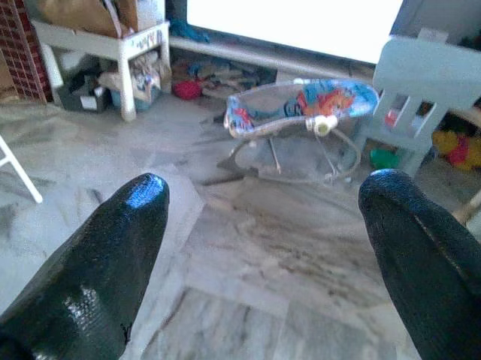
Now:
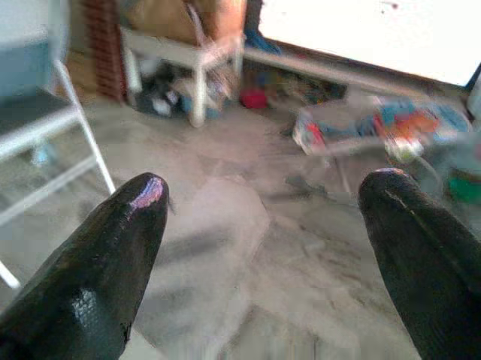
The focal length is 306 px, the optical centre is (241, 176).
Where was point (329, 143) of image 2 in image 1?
[257, 126]
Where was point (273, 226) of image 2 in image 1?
[206, 209]
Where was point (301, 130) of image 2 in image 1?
[229, 115]
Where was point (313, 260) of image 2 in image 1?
[245, 237]
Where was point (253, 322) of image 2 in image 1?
[186, 302]
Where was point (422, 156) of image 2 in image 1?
[340, 130]
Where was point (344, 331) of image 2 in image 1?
[273, 298]
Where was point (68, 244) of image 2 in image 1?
on the gripper
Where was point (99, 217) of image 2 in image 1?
on the gripper
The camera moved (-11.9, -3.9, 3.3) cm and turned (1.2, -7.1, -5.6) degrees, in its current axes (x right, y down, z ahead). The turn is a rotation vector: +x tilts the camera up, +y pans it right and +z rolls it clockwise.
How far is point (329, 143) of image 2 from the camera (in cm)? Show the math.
Same point in image 1: (257, 126)
Lens distortion: small
With the camera's turn undone = (257, 126) rotated by (-1.2, 7.1, 5.6) degrees = (300, 136)
Parallax in x = 300 − 329 = -29 px
Pixels from centre = 300 − 241 = 59 px
Depth = (focal length × move right − pixels from centre × move ahead) / parallax = (306 × (-11.9) − 59 × 3.3) / (-29) = (-3641.4 − 194.7) / (-29) = -3836.1 / (-29) = 132.3 cm
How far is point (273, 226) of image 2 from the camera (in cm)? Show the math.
Same point in image 1: (206, 209)
Lens distortion: small
With the camera's turn undone = (206, 209) rotated by (-1.2, 7.1, 5.6) degrees = (241, 214)
Parallax in x = 241 − 273 = -32 px
Pixels from centre = 241 − 241 = 0 px
Depth = (focal length × move right − pixels from centre × move ahead) / parallax = (306 × (-11.9) − 0 × 3.3) / (-32) = (-3641.4 − 0) / (-32) = -3641.4 / (-32) = 113.8 cm
